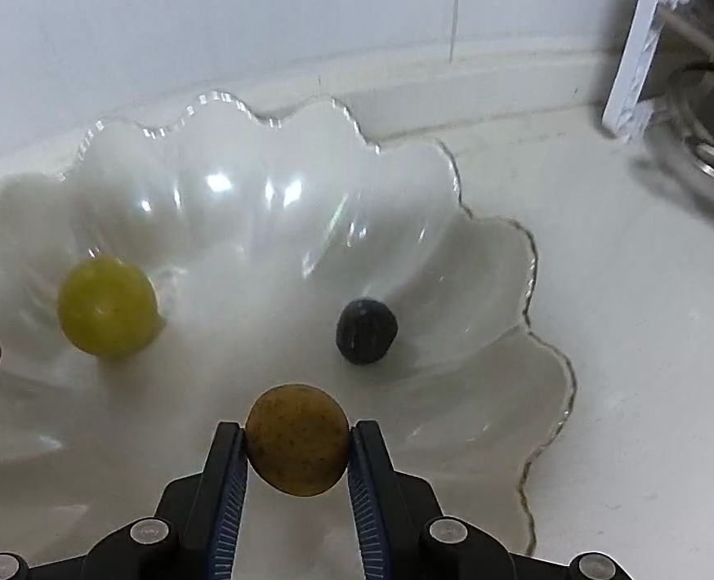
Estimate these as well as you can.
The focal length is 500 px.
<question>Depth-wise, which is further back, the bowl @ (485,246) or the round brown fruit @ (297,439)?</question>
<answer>The bowl.</answer>
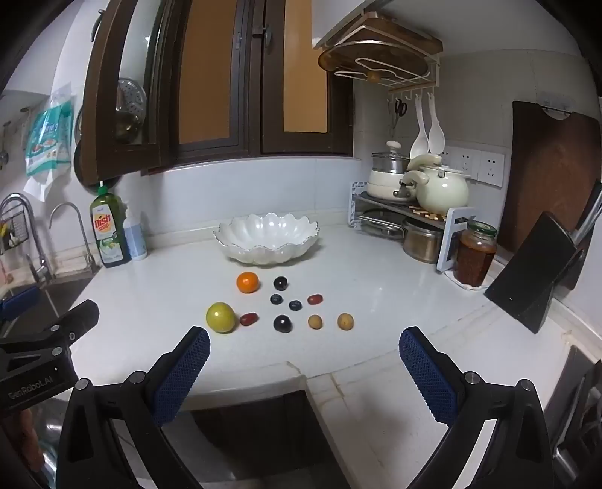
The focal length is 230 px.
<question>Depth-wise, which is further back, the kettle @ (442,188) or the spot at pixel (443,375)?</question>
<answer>The kettle @ (442,188).</answer>
